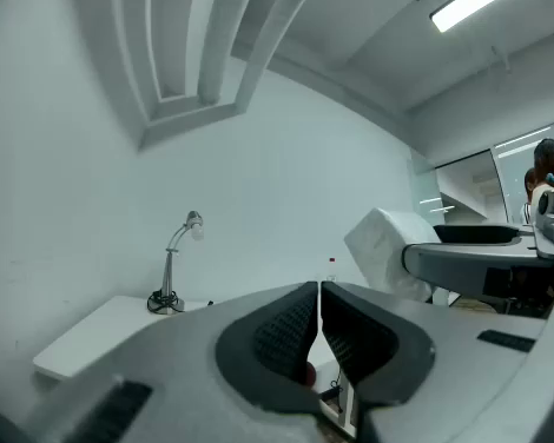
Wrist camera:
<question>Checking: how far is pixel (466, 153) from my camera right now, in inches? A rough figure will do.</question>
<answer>61 in</answer>
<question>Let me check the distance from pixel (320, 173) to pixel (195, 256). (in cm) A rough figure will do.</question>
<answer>93 cm</answer>
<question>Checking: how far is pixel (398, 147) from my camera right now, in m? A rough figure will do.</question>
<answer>1.70 m</answer>
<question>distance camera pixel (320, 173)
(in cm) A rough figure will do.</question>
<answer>120 cm</answer>
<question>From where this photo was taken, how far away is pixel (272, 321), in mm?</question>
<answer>73 mm</answer>
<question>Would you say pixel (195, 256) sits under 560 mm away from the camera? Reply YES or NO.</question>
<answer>NO</answer>
